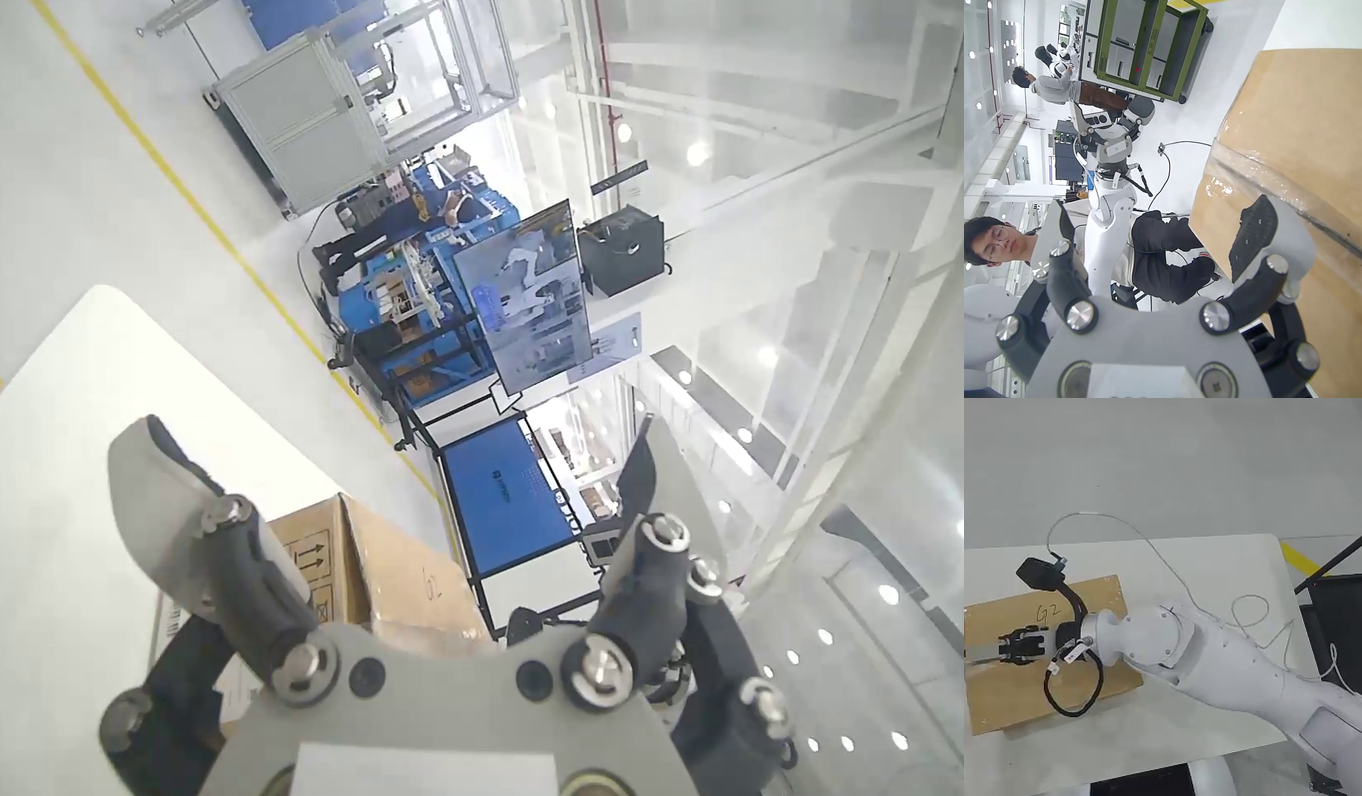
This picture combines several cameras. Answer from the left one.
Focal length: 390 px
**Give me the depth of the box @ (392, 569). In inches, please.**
About 12.5 inches.

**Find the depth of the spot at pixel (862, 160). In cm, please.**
About 335.1 centimeters.

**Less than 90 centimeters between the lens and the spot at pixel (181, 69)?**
No.

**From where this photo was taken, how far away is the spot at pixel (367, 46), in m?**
About 2.522 meters.

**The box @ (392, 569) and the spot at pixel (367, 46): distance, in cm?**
About 343.1 centimeters.

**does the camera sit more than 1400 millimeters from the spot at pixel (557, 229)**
Yes.

